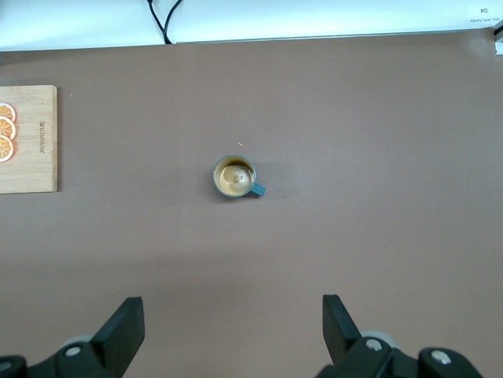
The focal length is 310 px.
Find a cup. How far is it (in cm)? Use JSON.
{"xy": [234, 175], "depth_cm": 67.2}
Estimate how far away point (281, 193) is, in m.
0.673
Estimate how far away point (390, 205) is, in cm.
67.0
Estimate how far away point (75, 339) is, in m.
0.657
